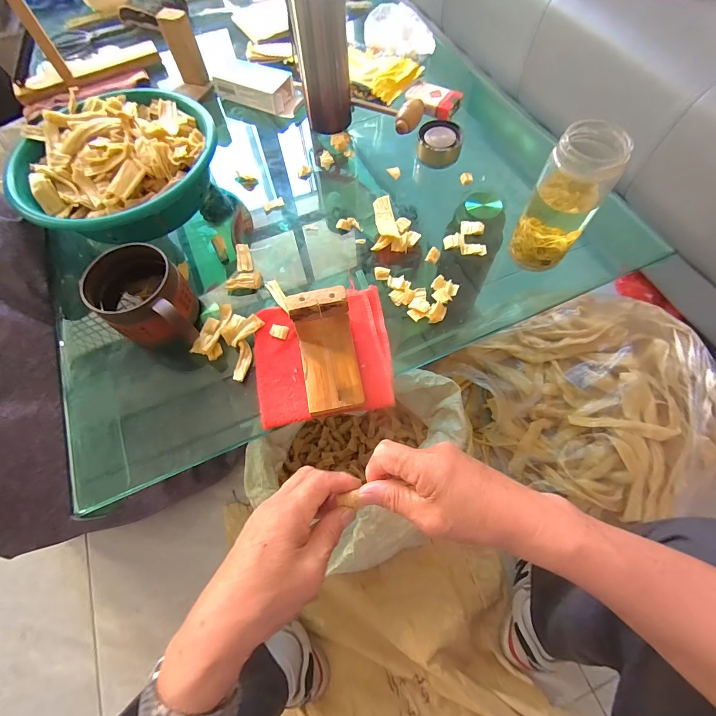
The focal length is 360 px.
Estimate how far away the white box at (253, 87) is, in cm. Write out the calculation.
Edge pixels: (211, 75), (296, 97)
True span ≈ 15.2 cm
Span in the image = √((296 - 211)² + (97 - 75)²) = 88 px
Depth = focal length × true span / span in the image = 360 × 15.2 / 88 = 62.2 cm
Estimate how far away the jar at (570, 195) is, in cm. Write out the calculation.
Edge pixels: (613, 124), (520, 267)
True span ≈ 18.9 cm
Span in the image = √((613 - 520)² + (267 - 124)²) = 171 px
Depth = focal length × true span / span in the image = 360 × 18.9 / 171 = 39.8 cm
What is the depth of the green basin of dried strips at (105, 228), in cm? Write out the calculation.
Edge pixels: (4, 169), (210, 169)
True span ≈ 28.5 cm
Span in the image = 210 - 4 = 206 px
Depth = focal length × true span / span in the image = 360 × 28.5 / 206 = 49.8 cm
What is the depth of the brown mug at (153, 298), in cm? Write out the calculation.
Edge pixels: (80, 298), (198, 298)
True span ≈ 13.7 cm
Span in the image = 198 - 80 = 118 px
Depth = focal length × true span / span in the image = 360 × 13.7 / 118 = 41.8 cm
